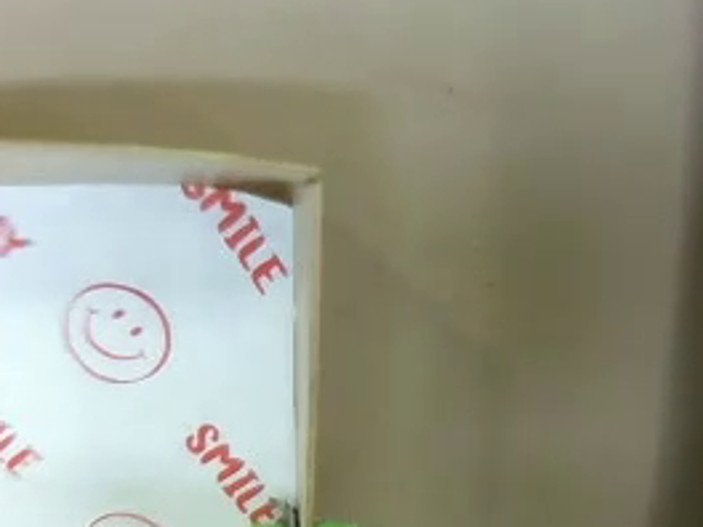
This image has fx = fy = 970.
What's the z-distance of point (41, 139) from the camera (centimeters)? roughly 14.2 centimeters
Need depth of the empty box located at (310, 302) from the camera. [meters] roughly 0.140 meters
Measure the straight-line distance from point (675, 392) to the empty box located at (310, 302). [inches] roughly 2.6 inches
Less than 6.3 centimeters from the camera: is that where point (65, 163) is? no
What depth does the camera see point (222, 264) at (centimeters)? roughly 14.1 centimeters
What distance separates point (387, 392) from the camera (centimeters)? roughly 15.7 centimeters
